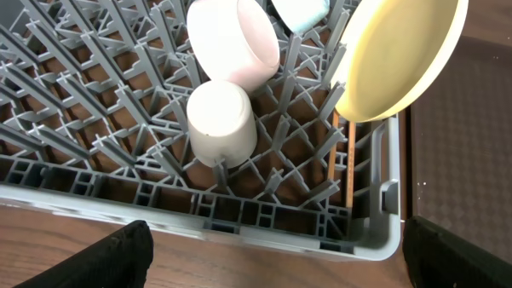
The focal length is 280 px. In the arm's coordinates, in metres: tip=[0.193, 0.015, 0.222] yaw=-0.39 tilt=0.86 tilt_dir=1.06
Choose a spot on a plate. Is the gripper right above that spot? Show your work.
Plate: pixel (400, 50)
Spot straight below the gripper: (250, 242)
Gap right in the image: about 0.152 m
Gap up in the image: about 0.191 m
Image right, in the arm's axes = (cos(yaw), sin(yaw)) = (cos(-0.39), sin(-0.39)) = (0.925, -0.380)
Image up, in the arm's axes = (-sin(yaw), cos(yaw)) = (0.380, 0.925)
Move = gap right * image right + gap up * image up = 0.152 * (0.925, -0.380) + 0.191 * (0.380, 0.925) = (0.213, 0.119) m
New position = tip + move = (0.193, 0.015) + (0.213, 0.119) = (0.406, 0.134) m
Distance to move = sqrt(0.213^2 + 0.119^2) = 0.244 m
Lined up (within 0.02 m)? 0.244 >= 0.02, so no
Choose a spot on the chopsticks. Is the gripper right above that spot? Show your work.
Chopsticks: pixel (349, 165)
Spot straight below the gripper: (250, 242)
Gap right in the image: about 0.121 m
Gap up in the image: about 0.090 m
Image right, in the arm's axes = (cos(yaw), sin(yaw)) = (cos(-0.39), sin(-0.39)) = (0.925, -0.380)
Image up, in the arm's axes = (-sin(yaw), cos(yaw)) = (0.380, 0.925)
Move = gap right * image right + gap up * image up = 0.121 * (0.925, -0.380) + 0.090 * (0.380, 0.925) = (0.146, 0.037) m
New position = tip + move = (0.193, 0.015) + (0.146, 0.037) = (0.339, 0.052) m
Distance to move = sqrt(0.146^2 + 0.037^2) = 0.151 m
Lined up (within 0.02 m)? 0.151 >= 0.02, so no
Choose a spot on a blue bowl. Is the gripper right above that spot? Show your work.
Blue bowl: pixel (297, 2)
Spot straight below the gripper: (250, 242)
Gap right in the image: about 0.046 m
Gap up in the image: about 0.267 m
Image right, in the arm's axes = (cos(yaw), sin(yaw)) = (cos(-0.39), sin(-0.39)) = (0.925, -0.380)
Image up, in the arm's axes = (-sin(yaw), cos(yaw)) = (0.380, 0.925)
Move = gap right * image right + gap up * image up = 0.046 * (0.925, -0.380) + 0.267 * (0.380, 0.925) = (0.144, 0.229) m
New position = tip + move = (0.193, 0.015) + (0.144, 0.229) = (0.337, 0.244) m
Distance to move = sqrt(0.144^2 + 0.229^2) = 0.271 m
Lined up (within 0.02 m)? 0.271 >= 0.02, so no
